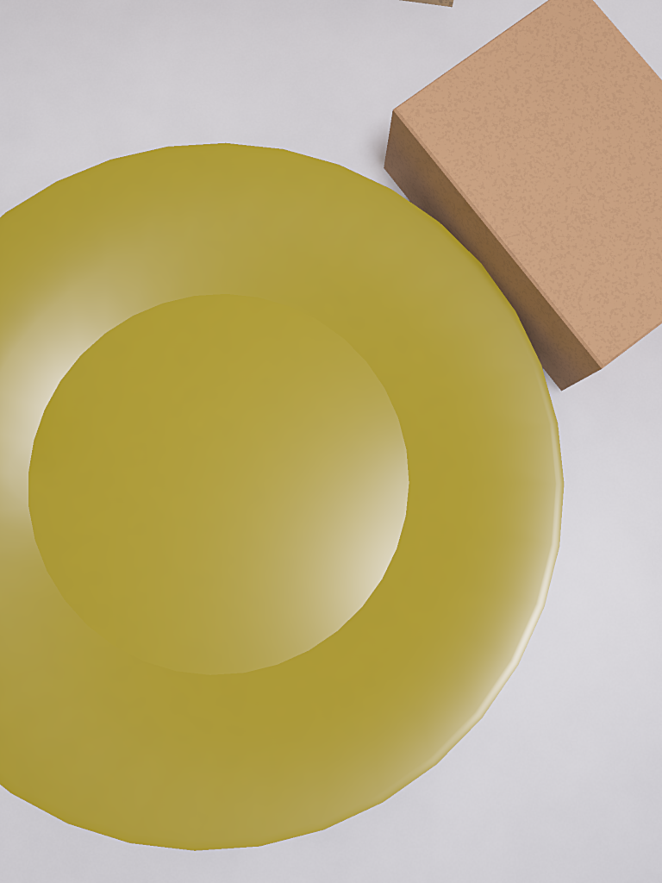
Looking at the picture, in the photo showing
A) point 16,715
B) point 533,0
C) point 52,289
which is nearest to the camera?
point 16,715

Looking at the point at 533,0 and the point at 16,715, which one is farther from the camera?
the point at 533,0

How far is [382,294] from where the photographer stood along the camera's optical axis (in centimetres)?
24.2

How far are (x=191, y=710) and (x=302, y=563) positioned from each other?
6.2 centimetres

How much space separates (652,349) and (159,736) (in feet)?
0.736

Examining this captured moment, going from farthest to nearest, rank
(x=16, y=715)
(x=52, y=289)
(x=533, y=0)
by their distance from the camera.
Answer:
(x=533, y=0) → (x=52, y=289) → (x=16, y=715)

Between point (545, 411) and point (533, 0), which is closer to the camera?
point (545, 411)

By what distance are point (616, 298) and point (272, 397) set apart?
4.74 inches

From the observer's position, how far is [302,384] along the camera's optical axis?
0.805 ft

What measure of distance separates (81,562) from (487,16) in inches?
10.31

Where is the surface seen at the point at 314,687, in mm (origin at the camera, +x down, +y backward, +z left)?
(84, -229, 6)

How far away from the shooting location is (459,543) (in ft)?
0.762

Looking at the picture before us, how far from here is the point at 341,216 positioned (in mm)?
241

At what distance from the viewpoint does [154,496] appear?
0.241 meters

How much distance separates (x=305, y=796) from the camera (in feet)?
0.712

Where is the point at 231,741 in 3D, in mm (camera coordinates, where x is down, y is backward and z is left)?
(100, -225, 33)

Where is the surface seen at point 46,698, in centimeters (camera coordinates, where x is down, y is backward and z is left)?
(8.6, -22.5, 9.6)

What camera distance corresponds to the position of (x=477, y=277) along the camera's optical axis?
0.771ft

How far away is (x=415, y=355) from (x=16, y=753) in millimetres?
189

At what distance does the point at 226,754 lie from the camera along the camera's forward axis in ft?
0.731

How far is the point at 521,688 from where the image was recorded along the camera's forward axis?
23.7cm

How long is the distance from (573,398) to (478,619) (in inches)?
3.51
